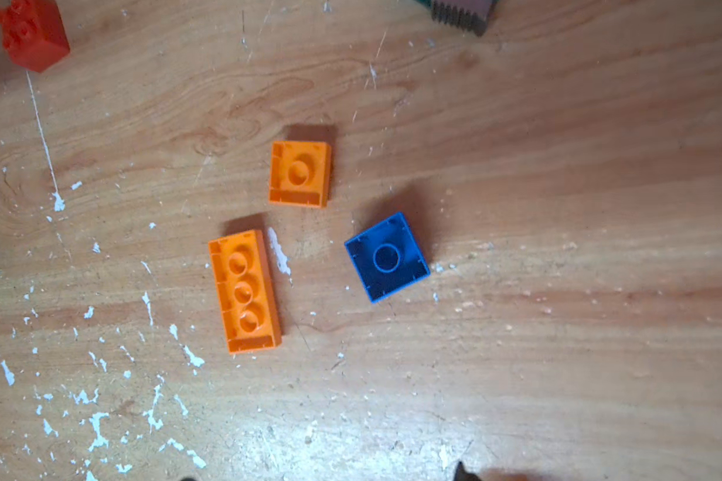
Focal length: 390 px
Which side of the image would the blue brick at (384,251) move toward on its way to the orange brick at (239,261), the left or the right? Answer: Left.
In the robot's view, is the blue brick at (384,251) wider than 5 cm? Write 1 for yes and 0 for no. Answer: 0
